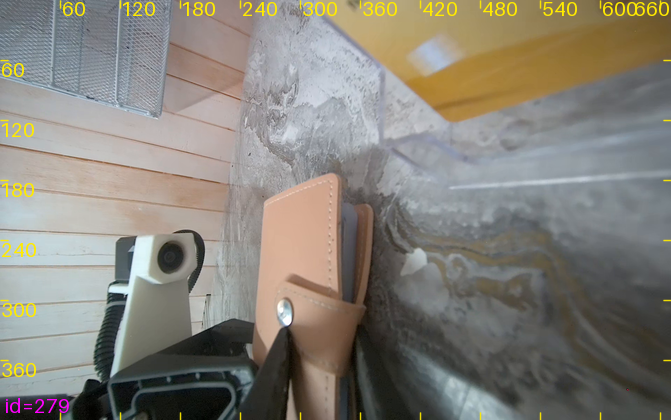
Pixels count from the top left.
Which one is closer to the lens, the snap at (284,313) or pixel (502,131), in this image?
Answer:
pixel (502,131)
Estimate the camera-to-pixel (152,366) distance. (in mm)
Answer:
approximately 120 mm
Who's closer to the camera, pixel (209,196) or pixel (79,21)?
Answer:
pixel (79,21)
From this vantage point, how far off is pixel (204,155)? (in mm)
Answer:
approximately 537 mm
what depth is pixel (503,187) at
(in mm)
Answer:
approximately 64 mm
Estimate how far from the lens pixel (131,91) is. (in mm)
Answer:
approximately 375 mm
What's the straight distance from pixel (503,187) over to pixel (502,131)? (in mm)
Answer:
approximately 15 mm
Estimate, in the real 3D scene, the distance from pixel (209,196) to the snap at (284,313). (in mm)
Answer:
approximately 534 mm
